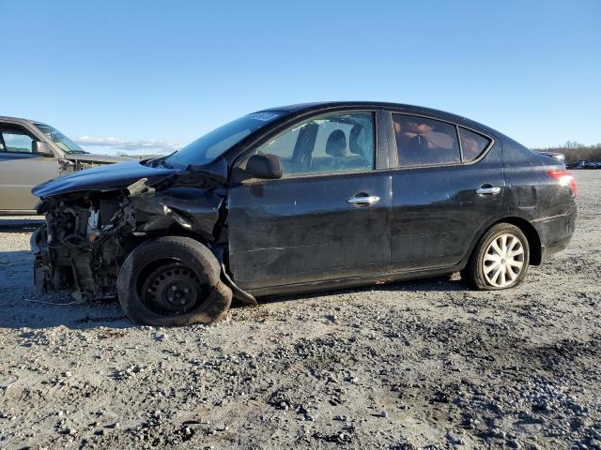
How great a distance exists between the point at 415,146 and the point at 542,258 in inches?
73.2

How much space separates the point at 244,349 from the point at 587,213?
10278 mm

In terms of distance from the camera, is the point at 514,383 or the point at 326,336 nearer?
the point at 514,383

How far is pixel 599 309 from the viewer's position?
4551 mm

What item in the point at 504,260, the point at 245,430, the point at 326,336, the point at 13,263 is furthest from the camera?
the point at 13,263

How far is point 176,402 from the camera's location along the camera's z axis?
2906mm

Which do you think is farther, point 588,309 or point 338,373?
point 588,309

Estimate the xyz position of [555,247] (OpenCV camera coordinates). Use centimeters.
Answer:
(269, 24, 540)

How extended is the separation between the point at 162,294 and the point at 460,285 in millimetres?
3056

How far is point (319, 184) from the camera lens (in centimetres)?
440

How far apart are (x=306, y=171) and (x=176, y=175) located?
3.66 feet

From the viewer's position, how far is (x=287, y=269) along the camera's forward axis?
4.34 m

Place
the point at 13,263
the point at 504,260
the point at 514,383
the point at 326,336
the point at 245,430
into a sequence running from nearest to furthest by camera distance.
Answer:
the point at 245,430 → the point at 514,383 → the point at 326,336 → the point at 504,260 → the point at 13,263

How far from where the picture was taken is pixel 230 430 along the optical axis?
8.59ft

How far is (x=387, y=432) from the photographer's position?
8.54ft

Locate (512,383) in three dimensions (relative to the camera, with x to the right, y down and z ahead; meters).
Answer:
(1.29, 0.97, 3.13)

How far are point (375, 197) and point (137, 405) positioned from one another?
8.56 ft

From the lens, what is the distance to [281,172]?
4195mm

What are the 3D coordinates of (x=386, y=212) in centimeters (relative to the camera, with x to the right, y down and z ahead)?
(77, -11, 458)

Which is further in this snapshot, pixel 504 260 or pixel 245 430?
pixel 504 260

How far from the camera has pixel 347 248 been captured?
14.7 ft

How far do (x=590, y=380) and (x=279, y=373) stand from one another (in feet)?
6.37

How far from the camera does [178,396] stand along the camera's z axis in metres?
2.98
